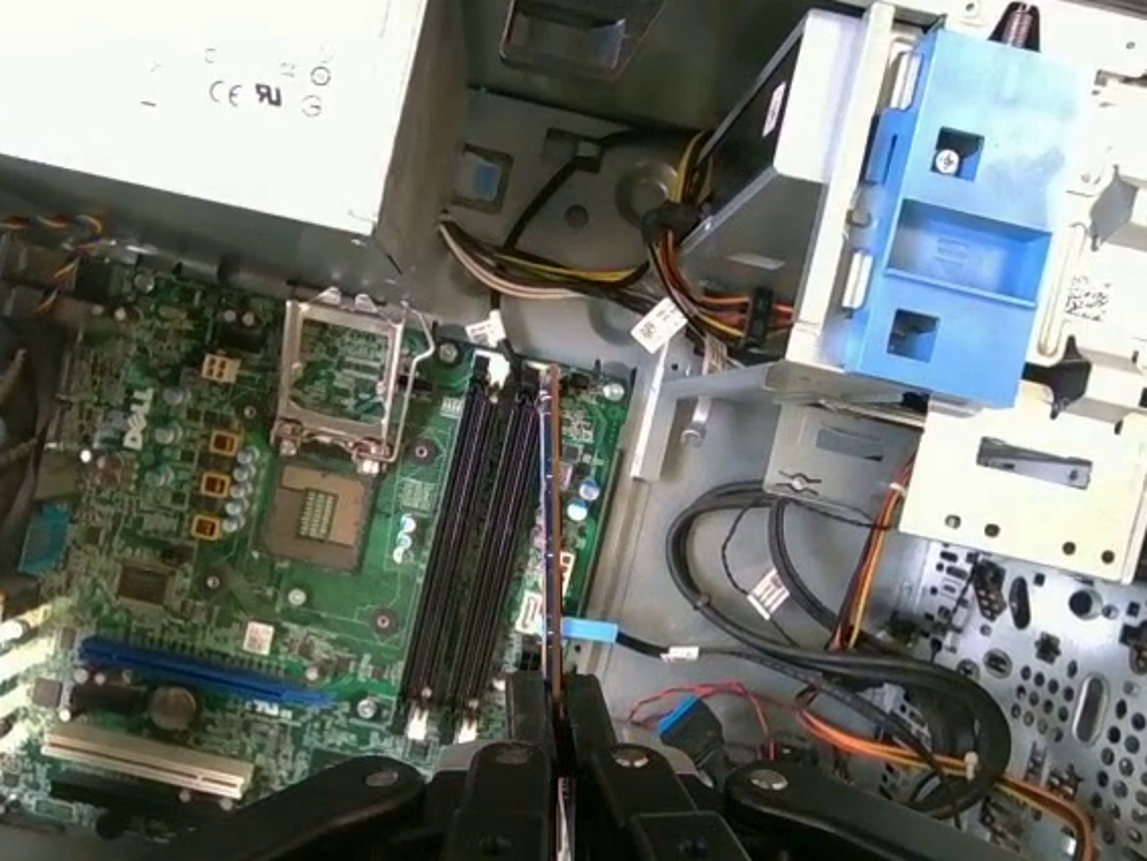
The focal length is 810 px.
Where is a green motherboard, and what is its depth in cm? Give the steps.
Location: (228, 543)
Edges: (201, 811), (281, 303)
Span in pixels = √((281 − 201)² + (811 − 303)²) = 514 px
Real span ≈ 22.0 cm
Distance from the camera = focal length × real span / span in pixels = 810 × 22.0 / 514 = 34.7 cm
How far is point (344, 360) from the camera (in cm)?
34.0
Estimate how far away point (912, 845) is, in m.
0.092
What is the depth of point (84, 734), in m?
0.344
